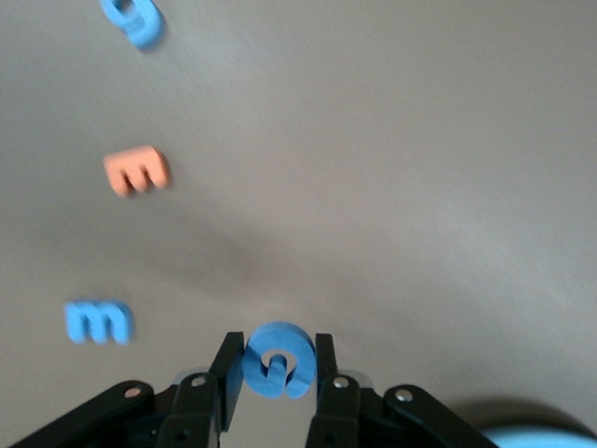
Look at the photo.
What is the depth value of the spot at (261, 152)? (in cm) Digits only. 21.0
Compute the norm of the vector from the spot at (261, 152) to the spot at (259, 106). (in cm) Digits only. 2.6
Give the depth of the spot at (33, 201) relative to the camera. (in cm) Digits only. 21.6
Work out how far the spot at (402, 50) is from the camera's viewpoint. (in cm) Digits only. 20.0
